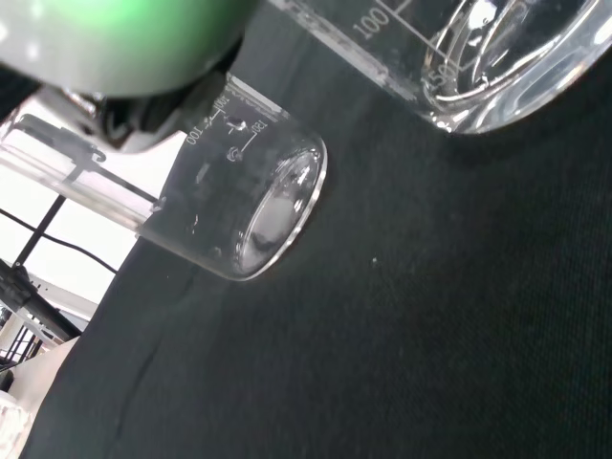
Find out if the spot at pixel (x=513, y=135) is farther than 0.3 meters from the camera
(A) Yes
(B) No
Answer: (B) No
What's the z-distance of the spot at pixel (x=486, y=347) from the camera?
(A) 0.095 meters
(B) 0.190 meters
(C) 0.381 meters
Answer: (A) 0.095 meters
The spot at pixel (x=96, y=374) is further than the spot at pixel (x=469, y=446) by how much?
(A) 0.261 meters
(B) 0.560 meters
Answer: (A) 0.261 meters
